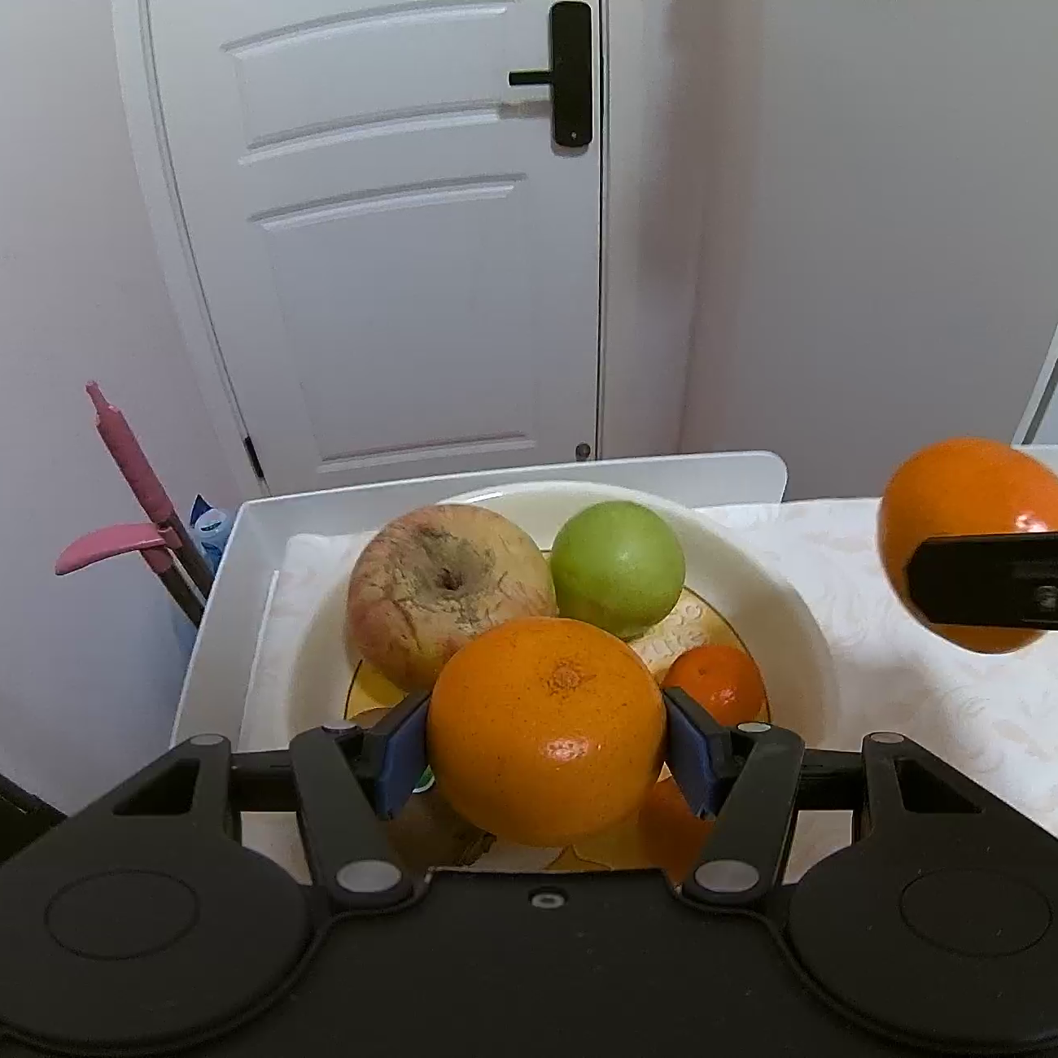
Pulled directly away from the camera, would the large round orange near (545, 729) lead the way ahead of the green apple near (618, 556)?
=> No
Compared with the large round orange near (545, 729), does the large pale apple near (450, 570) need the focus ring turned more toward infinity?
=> Yes
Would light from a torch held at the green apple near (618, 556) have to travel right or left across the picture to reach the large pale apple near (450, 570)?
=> Left
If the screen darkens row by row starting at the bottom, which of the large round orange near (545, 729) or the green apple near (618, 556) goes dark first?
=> The large round orange
